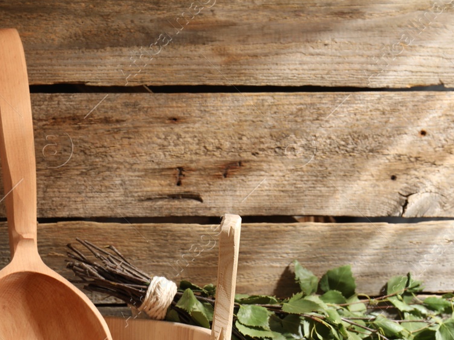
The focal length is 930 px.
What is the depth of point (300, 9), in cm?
95.9
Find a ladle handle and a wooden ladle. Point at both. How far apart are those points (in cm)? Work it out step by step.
Ladle handle: at (14, 136), depth ≈ 87.9 cm
Wooden ladle: at (25, 282), depth ≈ 88.0 cm
Offset across the image ≈ 13.9 cm
Depth offset = 88.0 − 87.9 = 0.1 cm
Total distance = √(offset across the image² + depth offset²) = √(13.9² + 0.1²) = 13.9 cm
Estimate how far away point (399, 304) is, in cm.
95.2
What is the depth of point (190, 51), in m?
0.956
